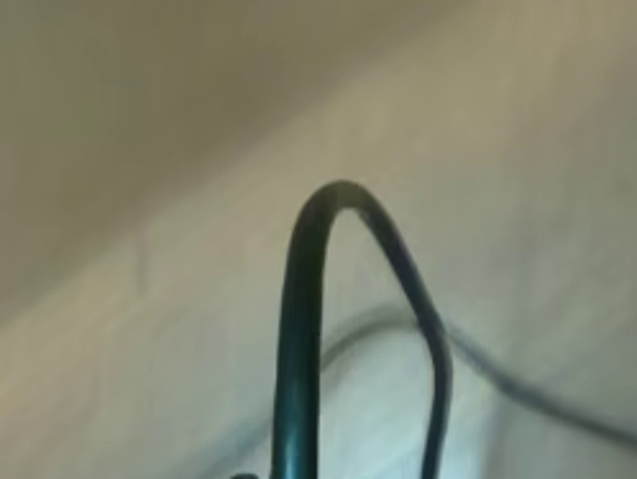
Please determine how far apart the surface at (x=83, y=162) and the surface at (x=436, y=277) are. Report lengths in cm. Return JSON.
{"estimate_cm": 15.9}

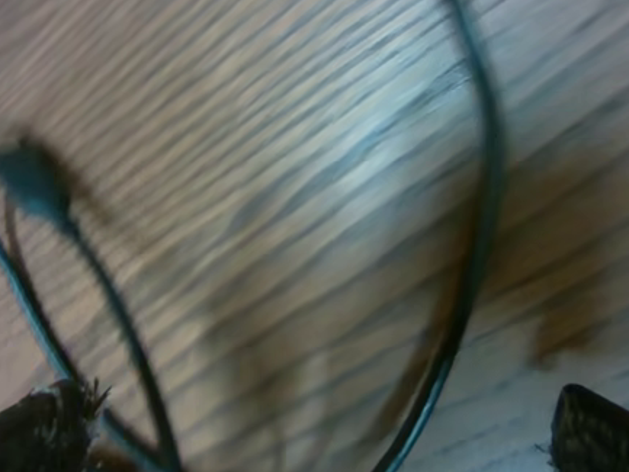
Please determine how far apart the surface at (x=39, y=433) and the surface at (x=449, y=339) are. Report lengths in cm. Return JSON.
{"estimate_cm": 8.9}

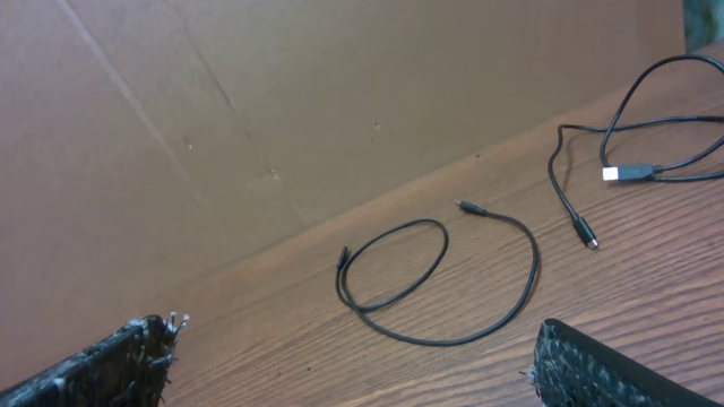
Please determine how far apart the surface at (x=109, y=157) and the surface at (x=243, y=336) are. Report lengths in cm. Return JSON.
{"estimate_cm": 39.6}

